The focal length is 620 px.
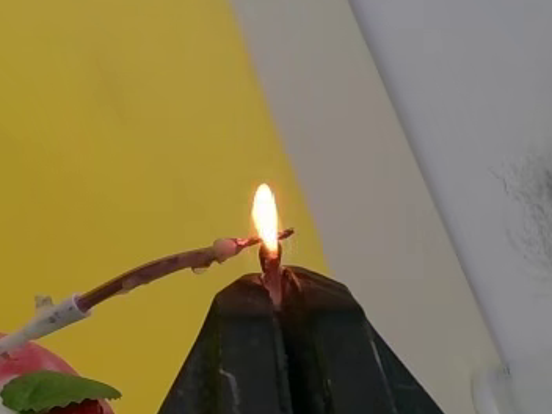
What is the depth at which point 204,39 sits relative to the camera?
1.364ft

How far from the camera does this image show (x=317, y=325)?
0.247ft

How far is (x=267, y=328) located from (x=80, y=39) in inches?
10.97

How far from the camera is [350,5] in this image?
0.766 m

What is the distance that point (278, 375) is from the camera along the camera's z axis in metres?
0.069

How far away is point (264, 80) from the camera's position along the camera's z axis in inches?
19.03

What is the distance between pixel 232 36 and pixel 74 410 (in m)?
0.369

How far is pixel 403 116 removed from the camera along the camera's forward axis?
2.366ft

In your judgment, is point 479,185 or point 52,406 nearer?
point 52,406

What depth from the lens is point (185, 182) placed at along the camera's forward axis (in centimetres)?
32.9

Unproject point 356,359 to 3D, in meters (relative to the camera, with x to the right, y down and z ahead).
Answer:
(0.009, 0.018, 0.071)

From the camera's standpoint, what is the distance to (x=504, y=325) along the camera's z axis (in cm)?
62.9

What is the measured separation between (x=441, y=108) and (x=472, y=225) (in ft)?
0.439

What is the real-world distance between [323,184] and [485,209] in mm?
250

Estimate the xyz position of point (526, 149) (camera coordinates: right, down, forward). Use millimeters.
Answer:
(248, -56, 641)

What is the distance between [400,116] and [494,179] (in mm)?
131

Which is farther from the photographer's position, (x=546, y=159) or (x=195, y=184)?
(x=546, y=159)

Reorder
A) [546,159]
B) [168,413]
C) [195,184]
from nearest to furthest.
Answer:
[168,413] → [195,184] → [546,159]

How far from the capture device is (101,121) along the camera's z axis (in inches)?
11.72

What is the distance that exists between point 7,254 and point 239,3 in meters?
0.350

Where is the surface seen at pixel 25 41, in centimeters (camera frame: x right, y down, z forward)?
(-11.8, -7.8, 28.3)

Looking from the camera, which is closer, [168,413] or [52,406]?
[168,413]

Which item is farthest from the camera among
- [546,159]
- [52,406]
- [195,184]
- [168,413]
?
[546,159]
